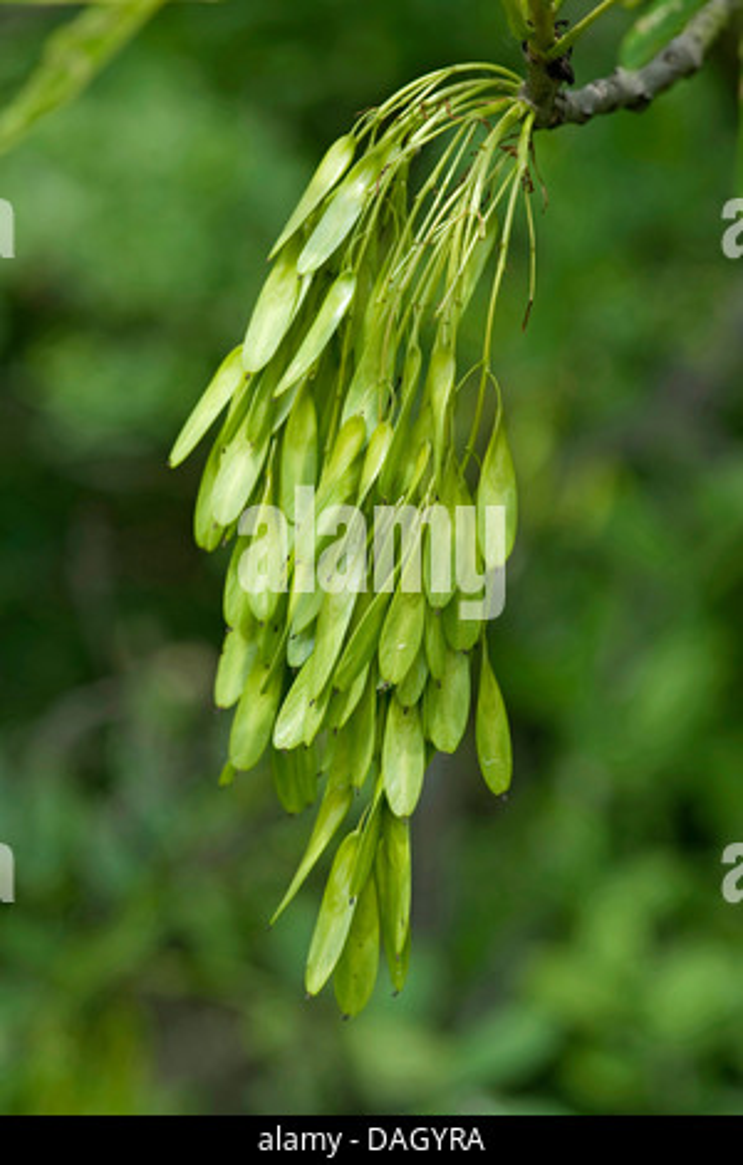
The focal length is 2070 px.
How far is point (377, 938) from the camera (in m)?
0.47
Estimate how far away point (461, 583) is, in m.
0.45
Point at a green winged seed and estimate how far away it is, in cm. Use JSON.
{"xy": [333, 918], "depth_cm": 45.9}
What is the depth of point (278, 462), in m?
0.47
